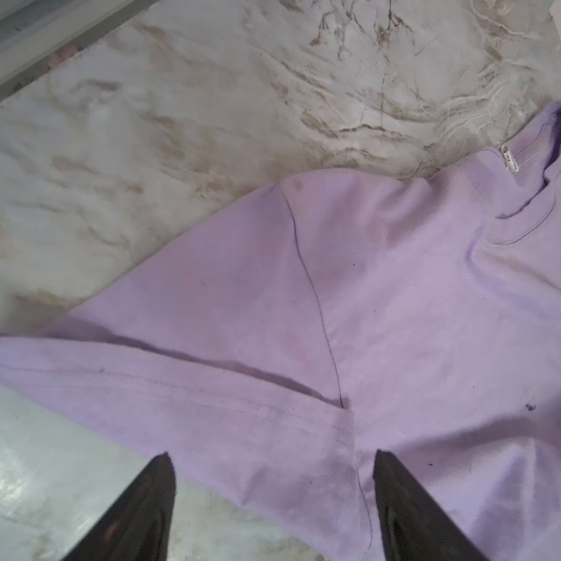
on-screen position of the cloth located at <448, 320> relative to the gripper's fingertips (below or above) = above
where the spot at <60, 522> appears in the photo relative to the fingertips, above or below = below
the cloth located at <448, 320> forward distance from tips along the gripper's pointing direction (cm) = 14
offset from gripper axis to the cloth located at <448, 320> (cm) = 14 to the right; 4 down
